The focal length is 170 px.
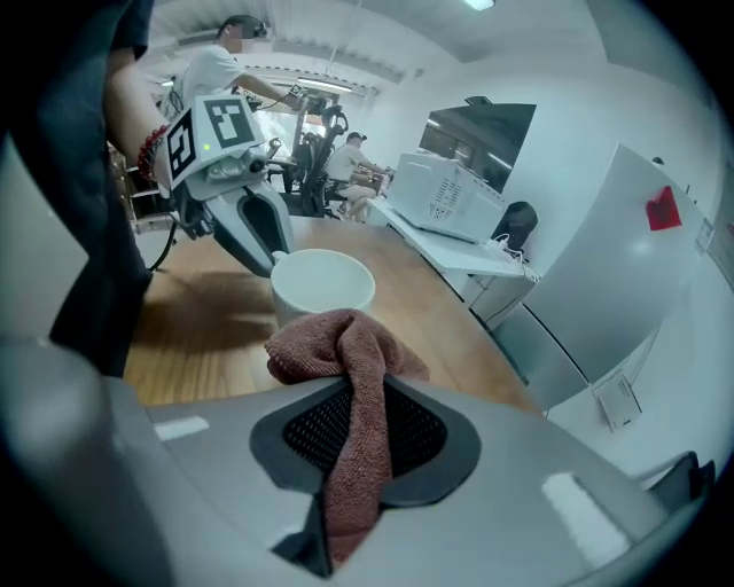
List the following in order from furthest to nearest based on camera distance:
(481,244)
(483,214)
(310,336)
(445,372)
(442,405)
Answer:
(481,244)
(483,214)
(445,372)
(310,336)
(442,405)

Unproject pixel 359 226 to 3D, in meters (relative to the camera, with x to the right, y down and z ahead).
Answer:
(-0.033, -0.205, 0.538)

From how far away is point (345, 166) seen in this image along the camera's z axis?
1671mm

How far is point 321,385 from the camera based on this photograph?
8.8 centimetres

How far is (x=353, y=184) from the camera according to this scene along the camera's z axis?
1.85 metres

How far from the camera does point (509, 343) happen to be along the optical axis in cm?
70.8

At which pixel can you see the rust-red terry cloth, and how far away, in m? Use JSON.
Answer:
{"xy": [338, 343], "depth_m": 0.106}

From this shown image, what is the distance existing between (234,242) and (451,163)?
0.62m

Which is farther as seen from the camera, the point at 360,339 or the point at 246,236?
the point at 246,236

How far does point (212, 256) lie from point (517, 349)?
3.760ft

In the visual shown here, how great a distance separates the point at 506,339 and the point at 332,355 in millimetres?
971

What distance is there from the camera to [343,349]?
0.10m

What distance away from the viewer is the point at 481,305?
54.59 inches

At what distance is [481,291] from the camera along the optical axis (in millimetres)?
1377

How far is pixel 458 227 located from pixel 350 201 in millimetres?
1604

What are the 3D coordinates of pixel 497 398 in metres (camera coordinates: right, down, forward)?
(0.198, 0.169, 0.207)

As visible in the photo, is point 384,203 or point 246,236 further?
point 384,203

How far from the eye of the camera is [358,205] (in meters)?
1.94
